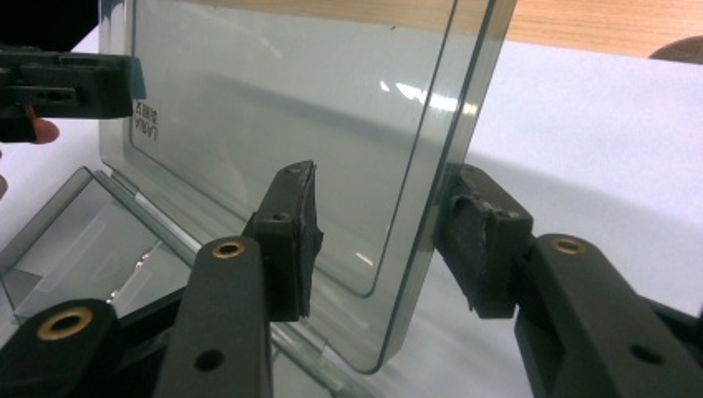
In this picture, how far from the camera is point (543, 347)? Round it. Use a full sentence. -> The depth of point (543, 347) is 3 inches.
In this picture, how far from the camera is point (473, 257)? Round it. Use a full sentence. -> The depth of point (473, 257) is 3 inches.
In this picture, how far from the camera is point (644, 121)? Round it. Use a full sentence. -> The depth of point (644, 121) is 5 inches.
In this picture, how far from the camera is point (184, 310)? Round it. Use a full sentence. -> The depth of point (184, 310) is 2 inches.
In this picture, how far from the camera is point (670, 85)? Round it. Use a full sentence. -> The depth of point (670, 85) is 6 inches.
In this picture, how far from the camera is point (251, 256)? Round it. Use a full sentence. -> The depth of point (251, 256) is 3 inches.
